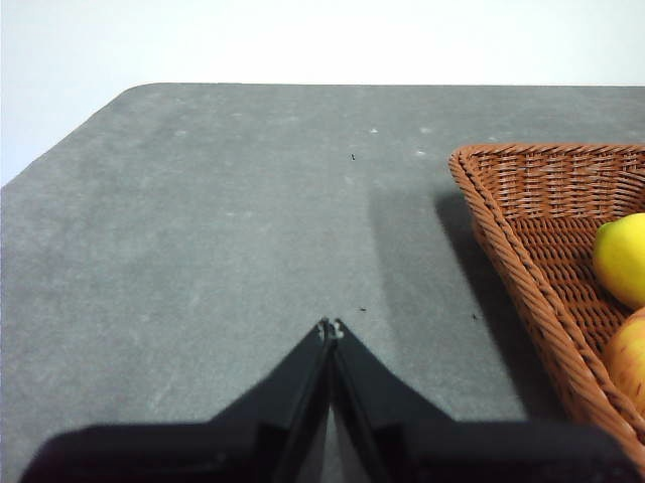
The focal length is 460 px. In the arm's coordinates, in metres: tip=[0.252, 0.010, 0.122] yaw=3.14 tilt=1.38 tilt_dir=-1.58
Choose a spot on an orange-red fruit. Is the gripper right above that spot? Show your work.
Orange-red fruit: at (627, 357)
Going straight down, the gripper lands: below the picture
Error right in the picture ~ 0.136 m
Error up in the picture ~ 0.051 m
Picture right, in the arm's axes = (cos(yaw), sin(yaw)) = (cos(3.14), sin(3.14)) = (-1.000, 0.002)
Picture up, in the arm's axes = (-sin(yaw), cos(yaw)) = (-0.002, -1.000)
Move = error right * picture right + error up * picture up = 0.136 * (-1.000, 0.002) + 0.051 * (-0.002, -1.000) = (-0.136, -0.051) m
Target = tip + move = (0.252, 0.010) + (-0.136, -0.051) = (0.116, -0.041) m
Length of the move = sqrt((-0.136)**2 + (-0.051)**2) = 0.145 m
Lined up (within 0.02 m)? 0.145 >= 0.02, so no
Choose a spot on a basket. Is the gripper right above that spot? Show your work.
Basket: at (504, 252)
Going straight down, the gripper lands: below the picture
Error right in the picture ~ 0.098 m
Error up in the picture ~ 0.113 m
Picture right, in the arm's axes = (cos(yaw), sin(yaw)) = (cos(3.14), sin(3.14)) = (-1.000, 0.002)
Picture up, in the arm's axes = (-sin(yaw), cos(yaw)) = (-0.002, -1.000)
Move = error right * picture right + error up * picture up = 0.098 * (-1.000, 0.002) + 0.113 * (-0.002, -1.000) = (-0.098, -0.113) m
Target = tip + move = (0.252, 0.010) + (-0.098, -0.113) = (0.154, -0.103) m
Length of the move = sqrt((-0.098)**2 + (-0.113)**2) = 0.150 m
Lined up (within 0.02 m)? 0.150 >= 0.02, so no
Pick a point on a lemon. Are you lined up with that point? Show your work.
Lemon: at (623, 259)
Going straight down, the gripper lands: below the picture
Error right in the picture ~ 0.176 m
Error up in the picture ~ 0.127 m
Picture right, in the arm's axes = (cos(yaw), sin(yaw)) = (cos(3.14), sin(3.14)) = (-1.000, 0.002)
Picture up, in the arm's axes = (-sin(yaw), cos(yaw)) = (-0.002, -1.000)
Move = error right * picture right + error up * picture up = 0.176 * (-1.000, 0.002) + 0.127 * (-0.002, -1.000) = (-0.176, -0.127) m
Target = tip + move = (0.252, 0.010) + (-0.176, -0.127) = (0.076, -0.117) m
Length of the move = sqrt((-0.176)**2 + (-0.127)**2) = 0.217 m
Lined up (within 0.02 m)? 0.217 >= 0.02, so no
